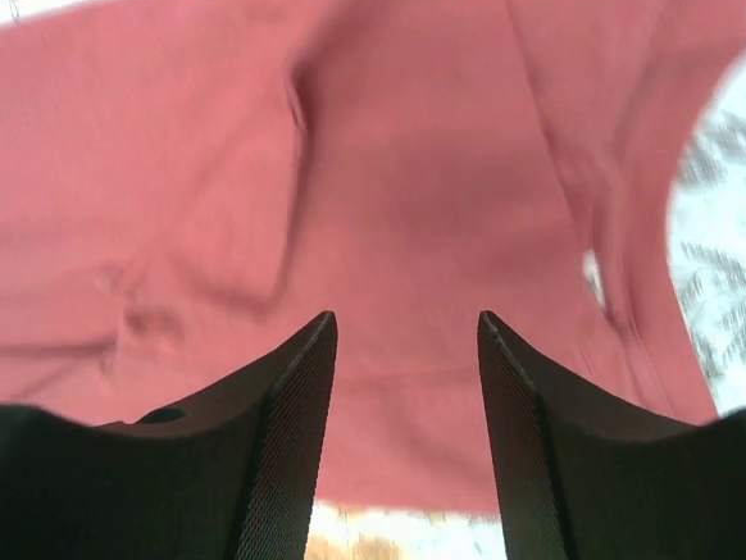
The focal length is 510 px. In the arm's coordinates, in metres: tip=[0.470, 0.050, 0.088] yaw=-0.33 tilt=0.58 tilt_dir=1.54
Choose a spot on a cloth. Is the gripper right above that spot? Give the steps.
Cloth: at (391, 137)
Going straight down, the gripper lands at: (439, 251)
Gap right in the picture ≈ -0.020 m
Gap up in the picture ≈ 0.047 m
Picture right, in the arm's axes = (cos(yaw), sin(yaw)) = (cos(-0.33), sin(-0.33)) = (0.946, -0.324)
Picture up, in the arm's axes = (-sin(yaw), cos(yaw)) = (0.324, 0.946)
Move = gap right × picture right + gap up × picture up = -0.020 × (0.946, -0.324) + 0.047 × (0.324, 0.946) = (-0.004, 0.051) m
New position = tip + move = (0.470, 0.050) + (-0.004, 0.051) = (0.466, 0.101) m
Distance to move = √((-0.004)² + 0.051²) = 0.051 m
Lined up (within 0.02 m)? 0.051 ≥ 0.02, so no
